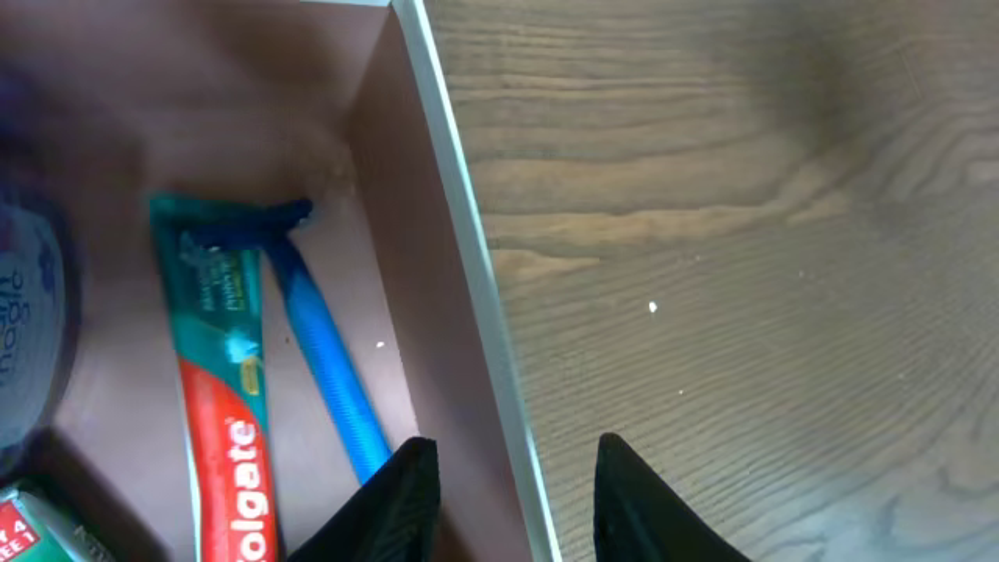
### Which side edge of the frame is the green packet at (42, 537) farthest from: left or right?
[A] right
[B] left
[A] right

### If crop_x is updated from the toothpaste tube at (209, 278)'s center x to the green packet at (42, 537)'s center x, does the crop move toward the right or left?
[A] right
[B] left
[B] left

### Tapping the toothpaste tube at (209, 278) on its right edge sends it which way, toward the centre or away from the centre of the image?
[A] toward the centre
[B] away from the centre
[B] away from the centre

